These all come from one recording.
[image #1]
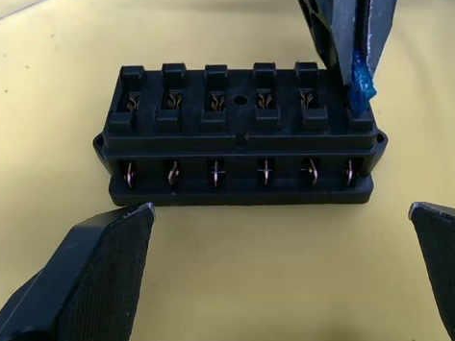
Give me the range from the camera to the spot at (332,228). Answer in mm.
133
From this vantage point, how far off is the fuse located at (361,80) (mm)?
120
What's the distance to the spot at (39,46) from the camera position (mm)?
205
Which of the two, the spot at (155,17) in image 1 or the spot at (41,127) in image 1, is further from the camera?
spot at (155,17) in image 1
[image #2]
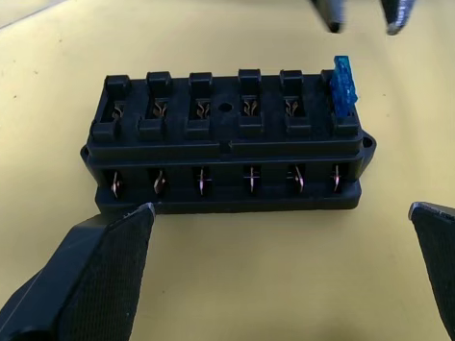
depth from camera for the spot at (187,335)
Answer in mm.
110
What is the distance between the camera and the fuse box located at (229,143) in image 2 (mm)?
124
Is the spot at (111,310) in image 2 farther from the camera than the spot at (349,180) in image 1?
Nope
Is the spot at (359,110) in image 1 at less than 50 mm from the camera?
Nope
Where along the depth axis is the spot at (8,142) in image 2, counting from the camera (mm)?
167
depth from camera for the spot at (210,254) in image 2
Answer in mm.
129
